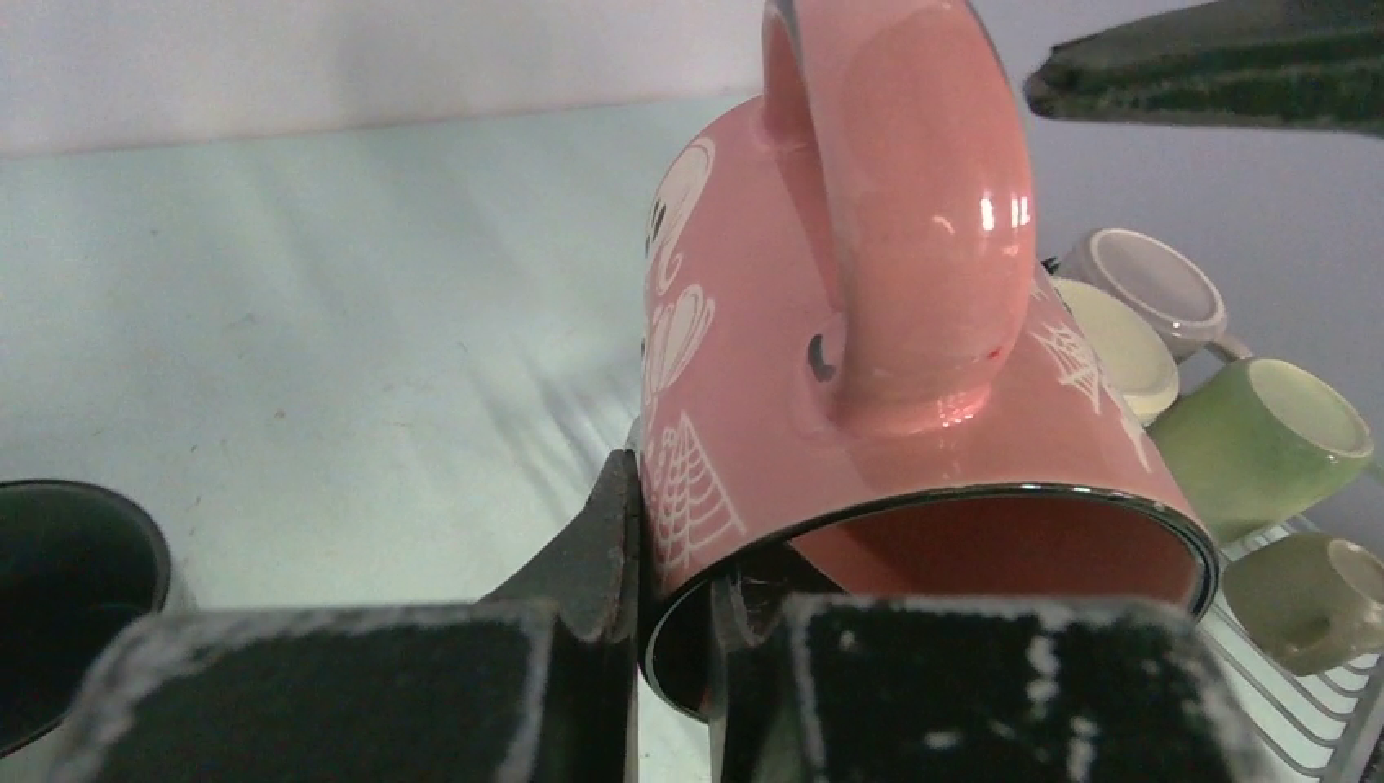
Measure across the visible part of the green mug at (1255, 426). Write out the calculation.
Actual size ≈ 8.5 cm
Opposite edges: (1220, 371), (1306, 508)
Size in the image = √((1306 - 1220)² + (508 - 371)²) = 162 px
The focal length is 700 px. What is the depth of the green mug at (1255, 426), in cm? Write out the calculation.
Depth = focal length · actual size / size in the image = 700 · 8.5 / 162 = 36.7 cm
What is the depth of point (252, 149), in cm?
48.5
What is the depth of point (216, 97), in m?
0.461
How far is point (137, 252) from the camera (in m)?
0.403
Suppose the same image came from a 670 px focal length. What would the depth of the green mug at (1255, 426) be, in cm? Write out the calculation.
Depth = focal length · actual size / size in the image = 670 · 8.5 / 162 = 35.2 cm
